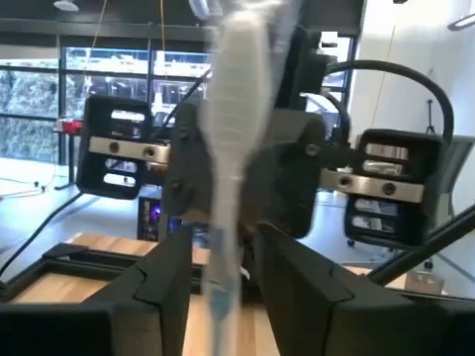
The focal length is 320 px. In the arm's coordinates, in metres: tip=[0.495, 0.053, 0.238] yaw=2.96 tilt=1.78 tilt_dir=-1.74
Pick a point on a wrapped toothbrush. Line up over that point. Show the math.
Wrapped toothbrush: pixel (237, 118)
Where the gripper would land: (226, 241)
Error right in the image ≈ -0.002 m
Error up in the image ≈ -0.011 m (as if seen from straight overhead; perspective puts the point's pixel above the landing spot)
Image right, in the arm's axes = (cos(yaw), sin(yaw)) = (cos(2.96), sin(2.96)) = (-0.984, 0.181)
Image up, in the arm's axes = (-sin(yaw), cos(yaw)) = (-0.181, -0.984)
Move = error right × image right + error up × image up = -0.002 × (-0.984, 0.181) + (-0.011) × (-0.181, -0.984) = (0.004, 0.010) m
Target = tip + move = (0.495, 0.053) + (0.004, 0.010) = (0.499, 0.063) m
Distance to move = √(0.004² + 0.010²) = 0.011 m
Lined up before the move (within 0.02 m)? 0.011 < 0.02, so yes
